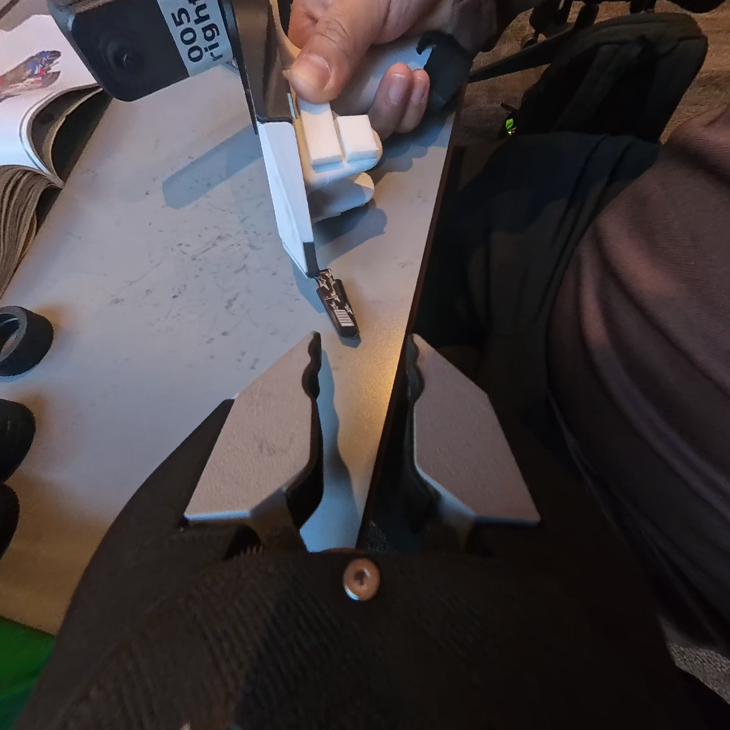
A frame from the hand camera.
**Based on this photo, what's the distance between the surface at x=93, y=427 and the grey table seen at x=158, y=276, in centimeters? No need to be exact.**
The distance is about 10 centimetres.

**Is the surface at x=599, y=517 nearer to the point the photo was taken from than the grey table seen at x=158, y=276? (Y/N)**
Y

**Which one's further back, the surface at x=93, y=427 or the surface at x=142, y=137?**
Farther: the surface at x=142, y=137

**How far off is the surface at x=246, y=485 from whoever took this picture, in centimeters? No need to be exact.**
Close to 7 centimetres.

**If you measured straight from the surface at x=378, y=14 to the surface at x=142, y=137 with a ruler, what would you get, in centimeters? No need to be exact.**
Around 22 centimetres.

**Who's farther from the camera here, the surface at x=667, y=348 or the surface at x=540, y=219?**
Probably the surface at x=540, y=219.

